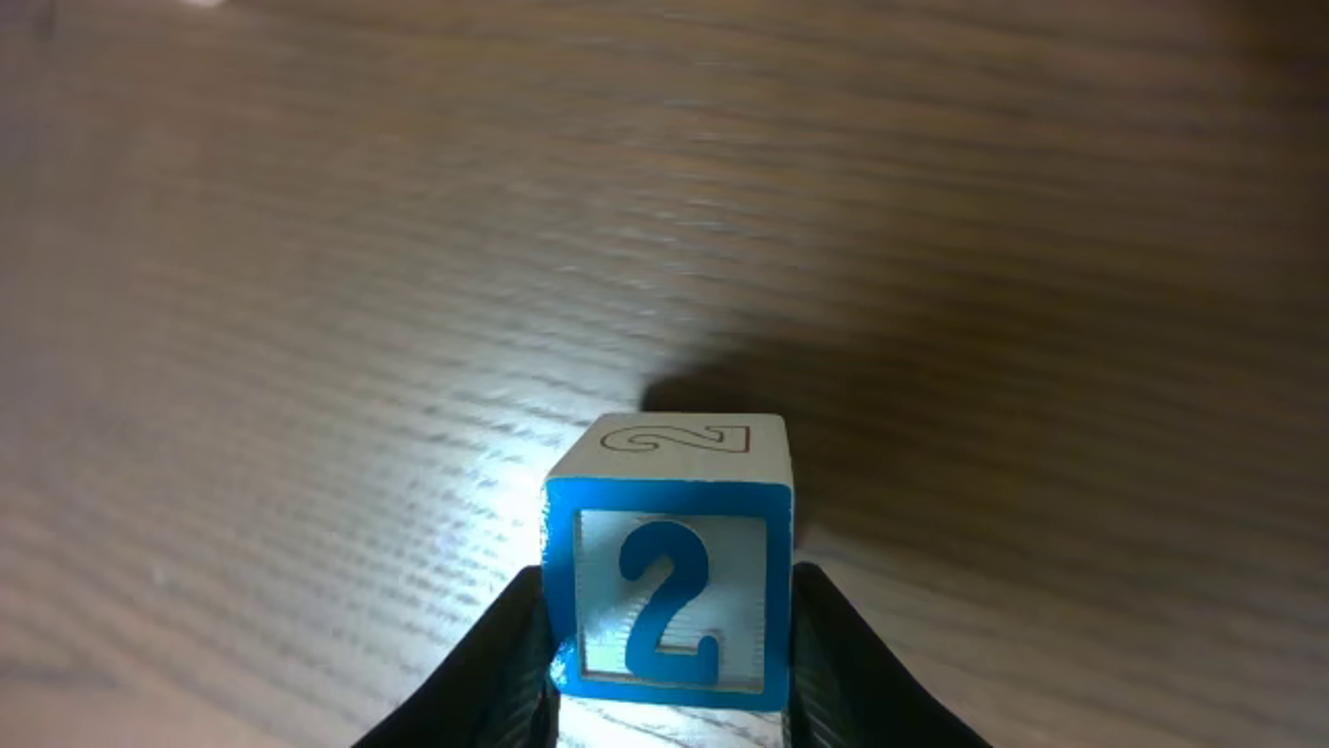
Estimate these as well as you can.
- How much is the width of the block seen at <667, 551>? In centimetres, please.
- That'd be about 2.9 cm.
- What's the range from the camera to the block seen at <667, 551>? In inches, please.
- Maybe 3.1 in.
